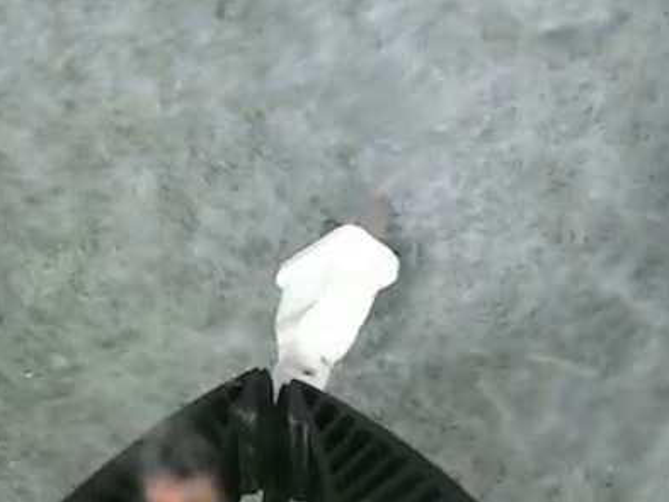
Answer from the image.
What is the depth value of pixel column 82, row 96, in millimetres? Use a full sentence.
The camera sees pixel column 82, row 96 at a depth of 146 mm.
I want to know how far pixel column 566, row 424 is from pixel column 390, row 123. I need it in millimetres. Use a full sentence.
Taking depth into account, pixel column 566, row 424 and pixel column 390, row 123 are 88 mm apart.
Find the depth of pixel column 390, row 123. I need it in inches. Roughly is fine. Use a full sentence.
The depth of pixel column 390, row 123 is 6 in.
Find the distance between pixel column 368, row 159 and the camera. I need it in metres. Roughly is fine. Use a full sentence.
The camera is separated from pixel column 368, row 159 by 0.16 m.
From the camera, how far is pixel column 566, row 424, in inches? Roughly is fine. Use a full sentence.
Relative to the camera, pixel column 566, row 424 sits at a depth of 7 in.
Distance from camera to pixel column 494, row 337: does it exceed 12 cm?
Yes.
